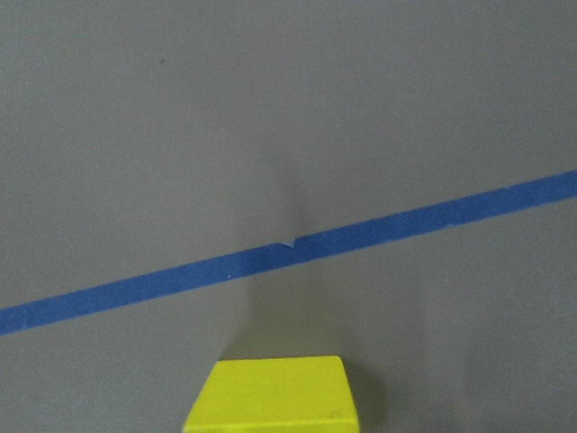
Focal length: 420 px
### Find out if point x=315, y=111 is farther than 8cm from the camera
Yes

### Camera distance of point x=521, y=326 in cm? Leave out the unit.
16

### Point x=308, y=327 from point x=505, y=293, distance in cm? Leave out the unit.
8

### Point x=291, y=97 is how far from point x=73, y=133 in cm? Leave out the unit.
8

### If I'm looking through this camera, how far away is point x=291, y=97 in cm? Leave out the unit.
16

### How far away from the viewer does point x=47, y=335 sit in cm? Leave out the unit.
16

